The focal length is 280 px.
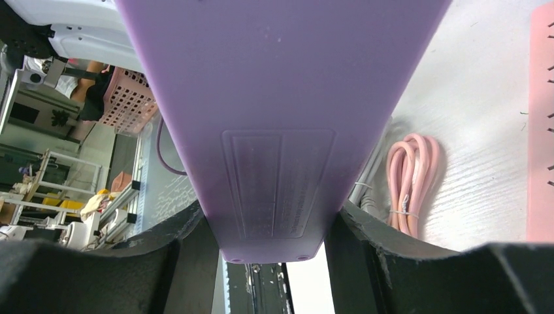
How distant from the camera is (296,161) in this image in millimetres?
78

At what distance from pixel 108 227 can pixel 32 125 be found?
501.4 cm

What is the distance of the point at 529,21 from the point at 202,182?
354mm

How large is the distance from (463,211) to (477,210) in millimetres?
11

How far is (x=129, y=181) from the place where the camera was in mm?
3018

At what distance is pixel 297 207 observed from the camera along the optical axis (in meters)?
0.10

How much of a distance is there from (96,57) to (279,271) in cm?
46.0

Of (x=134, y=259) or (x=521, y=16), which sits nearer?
(x=134, y=259)

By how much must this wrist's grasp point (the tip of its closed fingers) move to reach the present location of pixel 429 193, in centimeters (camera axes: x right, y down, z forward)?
(15.8, 1.9, 13.6)

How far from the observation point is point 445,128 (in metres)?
0.29

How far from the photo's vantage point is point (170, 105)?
61 mm

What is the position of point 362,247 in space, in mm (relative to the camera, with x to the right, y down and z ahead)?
(23, 24, 75)

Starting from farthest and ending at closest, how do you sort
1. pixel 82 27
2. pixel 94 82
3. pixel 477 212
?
pixel 94 82, pixel 82 27, pixel 477 212

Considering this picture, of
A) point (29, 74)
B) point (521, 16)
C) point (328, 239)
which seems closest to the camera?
point (328, 239)

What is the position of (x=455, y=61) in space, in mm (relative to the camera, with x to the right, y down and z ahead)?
(198, -106, 308)

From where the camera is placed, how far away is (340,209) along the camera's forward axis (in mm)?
103

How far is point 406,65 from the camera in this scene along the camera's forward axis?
56mm

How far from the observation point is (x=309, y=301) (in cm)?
34.1

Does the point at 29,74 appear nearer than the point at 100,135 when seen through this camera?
Yes

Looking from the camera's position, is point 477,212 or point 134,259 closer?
point 134,259

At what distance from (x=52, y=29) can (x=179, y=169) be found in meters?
0.36

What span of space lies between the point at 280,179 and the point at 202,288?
5.1 cm

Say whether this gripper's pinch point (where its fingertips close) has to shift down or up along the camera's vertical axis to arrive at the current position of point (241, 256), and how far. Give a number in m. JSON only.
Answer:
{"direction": "down", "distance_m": 0.032}

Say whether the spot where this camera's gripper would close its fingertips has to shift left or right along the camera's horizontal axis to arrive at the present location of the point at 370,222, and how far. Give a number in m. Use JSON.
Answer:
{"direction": "right", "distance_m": 0.033}

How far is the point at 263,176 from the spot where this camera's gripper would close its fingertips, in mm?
67

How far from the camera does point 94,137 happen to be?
458.7 centimetres

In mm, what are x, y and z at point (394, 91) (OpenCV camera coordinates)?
(26, -14, 61)
